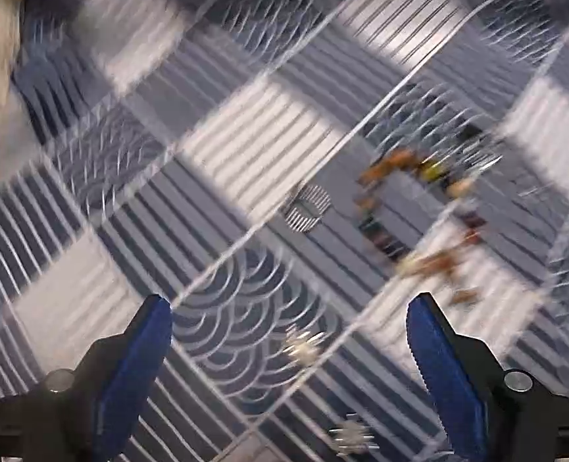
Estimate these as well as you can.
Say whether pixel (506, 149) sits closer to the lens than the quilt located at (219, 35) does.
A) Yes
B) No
A
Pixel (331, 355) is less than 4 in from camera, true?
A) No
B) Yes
A
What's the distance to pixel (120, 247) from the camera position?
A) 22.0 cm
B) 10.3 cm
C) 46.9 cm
A
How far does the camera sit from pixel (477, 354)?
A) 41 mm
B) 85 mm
B
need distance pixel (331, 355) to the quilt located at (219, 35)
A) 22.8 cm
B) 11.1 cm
A
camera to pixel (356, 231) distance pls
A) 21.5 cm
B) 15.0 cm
A
